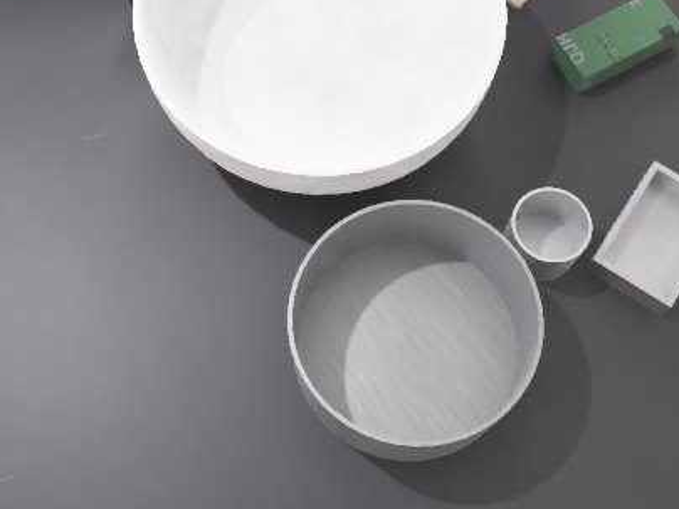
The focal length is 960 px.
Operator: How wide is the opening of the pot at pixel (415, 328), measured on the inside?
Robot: about 14 centimeters
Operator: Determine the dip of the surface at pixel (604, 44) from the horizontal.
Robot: about 0°
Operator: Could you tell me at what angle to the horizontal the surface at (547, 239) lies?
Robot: about 0°
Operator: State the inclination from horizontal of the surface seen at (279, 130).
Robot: about 0°
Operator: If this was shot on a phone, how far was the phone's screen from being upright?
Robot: about 70°
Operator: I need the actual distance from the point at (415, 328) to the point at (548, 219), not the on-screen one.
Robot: about 12 centimeters
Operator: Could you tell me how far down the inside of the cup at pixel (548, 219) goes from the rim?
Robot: about 4 centimeters
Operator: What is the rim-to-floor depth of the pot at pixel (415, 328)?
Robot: about 6 centimeters
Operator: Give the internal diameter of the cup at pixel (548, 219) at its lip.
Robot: about 5 centimeters
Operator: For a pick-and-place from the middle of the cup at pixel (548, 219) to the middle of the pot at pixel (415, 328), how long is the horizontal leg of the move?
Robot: about 11 centimeters
